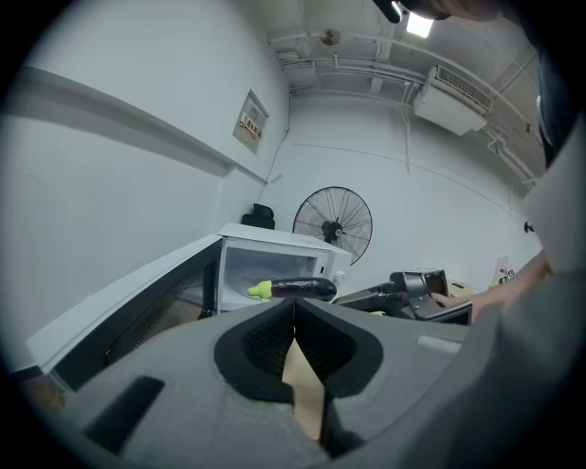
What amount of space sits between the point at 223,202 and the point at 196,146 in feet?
1.876

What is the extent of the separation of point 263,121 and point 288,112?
2.471 ft

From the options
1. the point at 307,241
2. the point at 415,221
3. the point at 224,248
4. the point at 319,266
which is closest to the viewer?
the point at 224,248

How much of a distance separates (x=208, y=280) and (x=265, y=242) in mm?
178

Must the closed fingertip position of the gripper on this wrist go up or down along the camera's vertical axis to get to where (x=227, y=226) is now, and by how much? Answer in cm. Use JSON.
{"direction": "up", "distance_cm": 7.5}

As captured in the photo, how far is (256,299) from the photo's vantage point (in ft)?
1.411

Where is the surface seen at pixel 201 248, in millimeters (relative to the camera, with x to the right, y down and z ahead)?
(-160, 28, 216)

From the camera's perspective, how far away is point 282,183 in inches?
73.01

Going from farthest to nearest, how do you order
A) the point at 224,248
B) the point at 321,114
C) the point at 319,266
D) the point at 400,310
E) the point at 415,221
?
the point at 321,114
the point at 415,221
the point at 319,266
the point at 224,248
the point at 400,310

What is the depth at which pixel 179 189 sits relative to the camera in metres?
0.838

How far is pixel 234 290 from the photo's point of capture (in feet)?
1.449

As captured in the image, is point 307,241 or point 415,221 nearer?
point 307,241

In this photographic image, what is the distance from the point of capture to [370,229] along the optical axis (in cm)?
123.0

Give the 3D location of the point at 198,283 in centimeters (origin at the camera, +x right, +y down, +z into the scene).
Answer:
(-19.6, 10.6, 24.4)

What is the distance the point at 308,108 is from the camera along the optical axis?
170.6 centimetres

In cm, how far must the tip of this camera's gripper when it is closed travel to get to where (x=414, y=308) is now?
16.1

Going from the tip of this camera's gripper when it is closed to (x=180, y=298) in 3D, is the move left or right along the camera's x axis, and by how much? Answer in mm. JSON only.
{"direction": "left", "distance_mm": 182}

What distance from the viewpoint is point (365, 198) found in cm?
161.2

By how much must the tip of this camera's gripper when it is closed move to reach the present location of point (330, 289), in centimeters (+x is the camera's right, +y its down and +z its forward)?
(6.1, 5.2, 13.3)

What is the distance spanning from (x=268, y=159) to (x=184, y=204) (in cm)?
118.6

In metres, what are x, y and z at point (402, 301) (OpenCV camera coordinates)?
(0.148, 0.094, 0.148)

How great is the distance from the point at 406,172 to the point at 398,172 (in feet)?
0.416

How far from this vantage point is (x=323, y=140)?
5.593ft

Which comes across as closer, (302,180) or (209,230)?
(209,230)

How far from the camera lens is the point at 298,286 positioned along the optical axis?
0.743 feet

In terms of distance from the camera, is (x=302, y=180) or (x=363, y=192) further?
(x=302, y=180)

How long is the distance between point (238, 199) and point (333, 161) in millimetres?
1301
